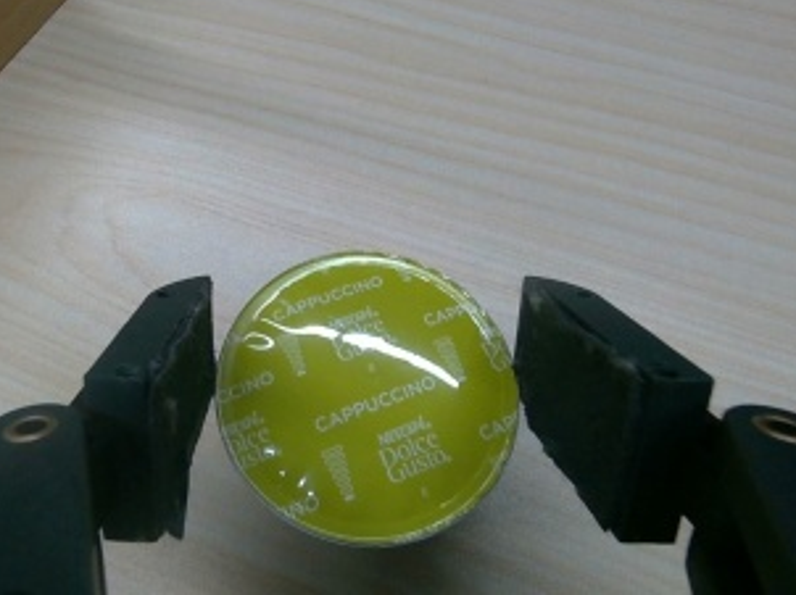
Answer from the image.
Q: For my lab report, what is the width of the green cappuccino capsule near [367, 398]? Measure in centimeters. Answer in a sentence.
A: The green cappuccino capsule near [367, 398] has a width of 4.5 cm.
